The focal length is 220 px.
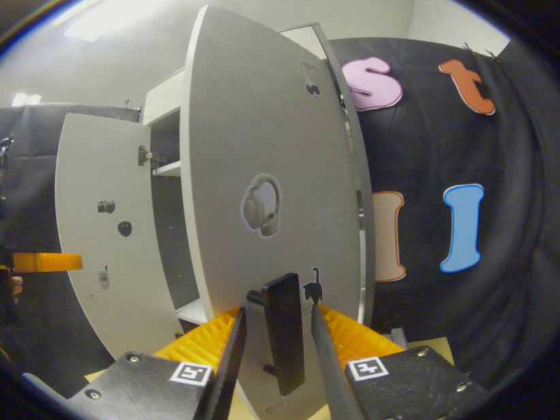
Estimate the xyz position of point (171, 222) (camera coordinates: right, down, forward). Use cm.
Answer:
(-30.9, 3.8, 57.0)

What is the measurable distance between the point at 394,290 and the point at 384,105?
24.61 inches

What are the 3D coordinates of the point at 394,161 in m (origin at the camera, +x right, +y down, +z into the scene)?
(0.315, -0.152, 0.527)

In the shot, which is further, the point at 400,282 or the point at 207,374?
the point at 400,282

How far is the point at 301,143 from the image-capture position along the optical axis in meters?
0.207

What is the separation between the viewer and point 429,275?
1.702ft

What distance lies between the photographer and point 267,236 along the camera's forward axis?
0.163m

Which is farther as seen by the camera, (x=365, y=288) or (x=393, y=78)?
(x=393, y=78)

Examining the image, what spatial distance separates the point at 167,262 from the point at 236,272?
1.625 ft

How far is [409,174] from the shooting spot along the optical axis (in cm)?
51.7

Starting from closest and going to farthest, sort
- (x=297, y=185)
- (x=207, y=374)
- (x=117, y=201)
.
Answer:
1. (x=207, y=374)
2. (x=297, y=185)
3. (x=117, y=201)

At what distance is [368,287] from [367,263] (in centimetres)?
4.5

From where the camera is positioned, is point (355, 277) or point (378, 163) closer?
point (355, 277)

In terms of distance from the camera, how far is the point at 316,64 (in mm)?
267

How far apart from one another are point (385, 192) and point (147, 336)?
76.9 cm

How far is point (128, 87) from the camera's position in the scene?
2.758 feet

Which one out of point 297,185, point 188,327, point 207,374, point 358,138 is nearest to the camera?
point 207,374

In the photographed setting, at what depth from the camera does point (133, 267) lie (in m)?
0.415

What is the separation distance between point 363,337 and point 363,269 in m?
0.225

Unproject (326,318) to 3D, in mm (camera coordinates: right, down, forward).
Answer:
(30, 76, 119)

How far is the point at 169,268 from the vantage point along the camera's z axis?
1.752 feet

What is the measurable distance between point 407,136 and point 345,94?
336 millimetres

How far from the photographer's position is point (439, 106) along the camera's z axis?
447 mm
